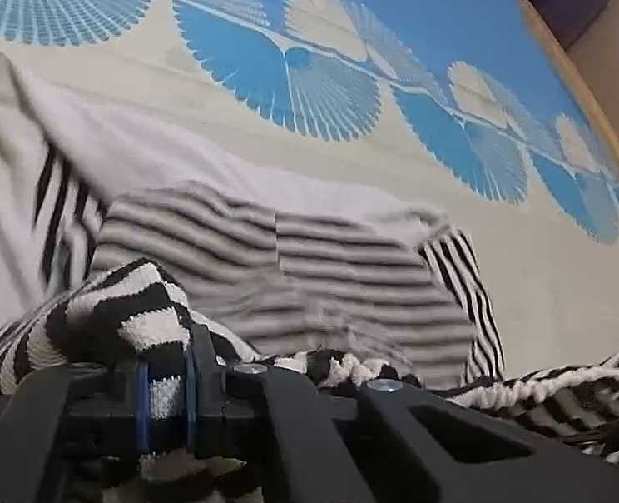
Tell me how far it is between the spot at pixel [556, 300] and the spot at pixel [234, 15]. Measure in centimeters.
51.1
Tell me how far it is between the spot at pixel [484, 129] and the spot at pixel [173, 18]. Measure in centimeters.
49.1
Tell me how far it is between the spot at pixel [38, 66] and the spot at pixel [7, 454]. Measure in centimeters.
45.5
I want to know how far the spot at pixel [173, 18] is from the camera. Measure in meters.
0.592
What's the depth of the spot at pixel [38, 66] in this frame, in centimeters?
45.1
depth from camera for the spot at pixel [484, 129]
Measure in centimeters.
87.8
